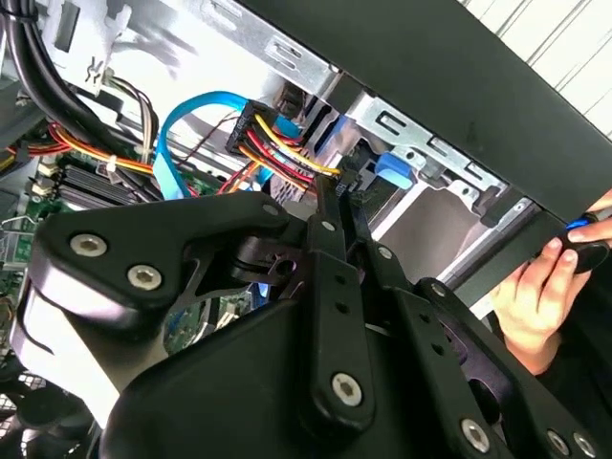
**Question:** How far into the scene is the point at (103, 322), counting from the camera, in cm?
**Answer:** The depth is 6.6 cm.

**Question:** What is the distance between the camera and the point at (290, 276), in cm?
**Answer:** Roughly 11.4 cm from the viewpoint.

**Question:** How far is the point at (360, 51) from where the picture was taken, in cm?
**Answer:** It's roughly 12.2 cm from the lens.

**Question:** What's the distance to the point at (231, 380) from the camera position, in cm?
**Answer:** Estimated at 6.4 cm.

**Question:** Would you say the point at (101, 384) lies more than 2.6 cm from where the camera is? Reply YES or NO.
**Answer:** YES

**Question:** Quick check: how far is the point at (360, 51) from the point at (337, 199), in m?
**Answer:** Close to 0.051 m.

